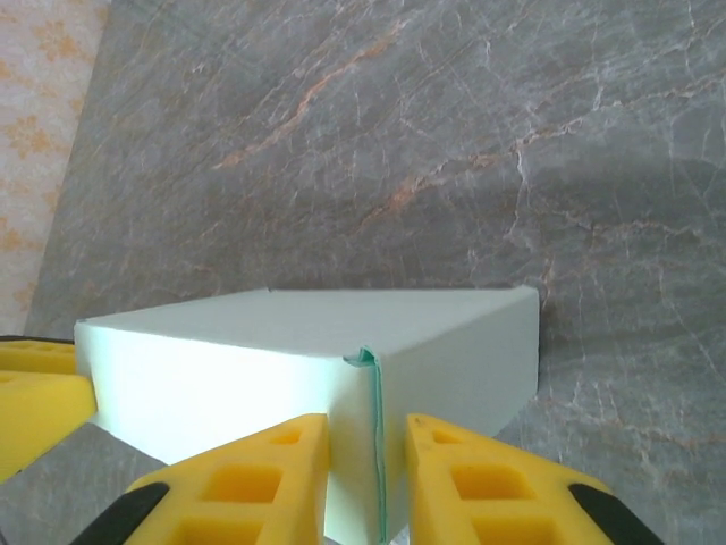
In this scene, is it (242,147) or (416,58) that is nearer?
(416,58)

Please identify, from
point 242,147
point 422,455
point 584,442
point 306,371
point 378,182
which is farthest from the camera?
point 242,147

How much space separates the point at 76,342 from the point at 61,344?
0.156ft

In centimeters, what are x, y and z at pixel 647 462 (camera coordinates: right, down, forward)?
(9.1, 6.3, 14.4)

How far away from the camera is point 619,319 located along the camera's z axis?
157 millimetres

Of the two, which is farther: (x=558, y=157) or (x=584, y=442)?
(x=558, y=157)

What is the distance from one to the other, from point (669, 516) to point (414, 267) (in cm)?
13.1

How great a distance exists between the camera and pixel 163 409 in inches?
5.35

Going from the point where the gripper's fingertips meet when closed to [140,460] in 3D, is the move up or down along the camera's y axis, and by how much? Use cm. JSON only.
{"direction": "down", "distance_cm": 10.8}

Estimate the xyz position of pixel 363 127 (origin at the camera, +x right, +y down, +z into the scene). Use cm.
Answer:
(-0.2, -8.1, 25.4)

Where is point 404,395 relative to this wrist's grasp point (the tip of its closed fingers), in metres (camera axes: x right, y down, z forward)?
(0.007, -0.008, 0.001)

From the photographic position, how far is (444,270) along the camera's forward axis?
0.204 meters

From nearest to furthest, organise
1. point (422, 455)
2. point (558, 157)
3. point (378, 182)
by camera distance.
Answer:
point (422, 455) < point (558, 157) < point (378, 182)

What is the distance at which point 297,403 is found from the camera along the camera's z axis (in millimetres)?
99

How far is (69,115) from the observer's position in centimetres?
63.6

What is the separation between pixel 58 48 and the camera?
24.39 inches

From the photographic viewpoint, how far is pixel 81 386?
0.534ft

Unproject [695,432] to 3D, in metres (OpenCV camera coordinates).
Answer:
(0.103, 0.051, 0.138)

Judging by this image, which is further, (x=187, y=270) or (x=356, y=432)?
(x=187, y=270)

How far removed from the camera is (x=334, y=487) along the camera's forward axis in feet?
0.305

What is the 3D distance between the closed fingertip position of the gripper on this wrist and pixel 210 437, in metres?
0.053

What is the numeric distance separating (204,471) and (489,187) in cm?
16.7

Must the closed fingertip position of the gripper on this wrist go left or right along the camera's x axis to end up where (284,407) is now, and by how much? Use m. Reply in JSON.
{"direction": "left", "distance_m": 0.020}

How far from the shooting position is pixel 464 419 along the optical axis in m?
0.119

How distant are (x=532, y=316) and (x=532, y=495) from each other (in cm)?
10.5

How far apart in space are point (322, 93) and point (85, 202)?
37.2 centimetres

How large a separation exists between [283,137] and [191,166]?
0.114 m
